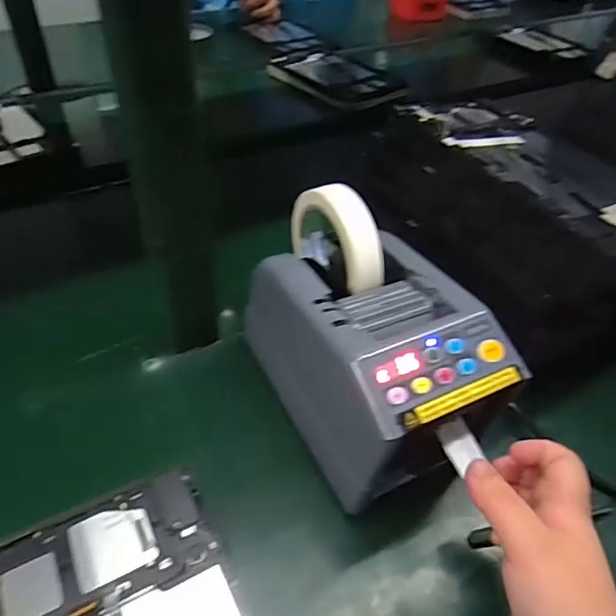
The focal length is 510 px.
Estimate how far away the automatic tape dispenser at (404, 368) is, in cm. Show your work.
Edge pixels: (298, 196), (462, 474)
Actual size: about 23.3 cm
Size in pixels = sqrt((462 - 298)^2 + (474 - 196)^2) = 323 px
Depth = focal length * actual size / size in pixels = 510 * 23.3 / 323 = 36.8 cm
